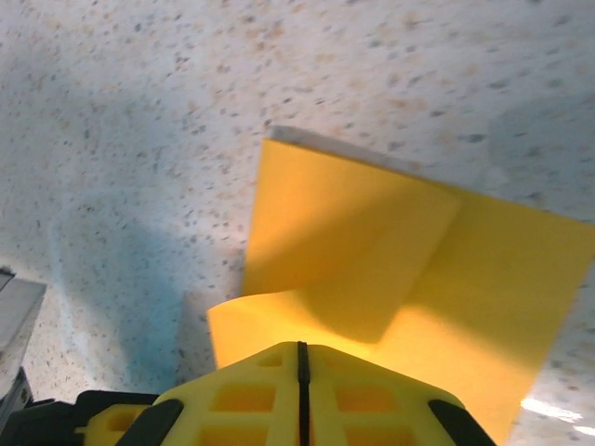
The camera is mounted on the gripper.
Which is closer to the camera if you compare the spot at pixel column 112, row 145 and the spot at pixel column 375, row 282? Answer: the spot at pixel column 375, row 282
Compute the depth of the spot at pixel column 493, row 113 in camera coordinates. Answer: 8.8 centimeters
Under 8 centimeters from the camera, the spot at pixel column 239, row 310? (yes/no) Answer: no
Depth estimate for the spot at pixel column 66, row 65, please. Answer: 18.0 centimeters
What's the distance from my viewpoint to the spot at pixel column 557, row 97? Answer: 8.0 centimeters
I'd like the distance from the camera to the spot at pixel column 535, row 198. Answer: 8.6 centimeters
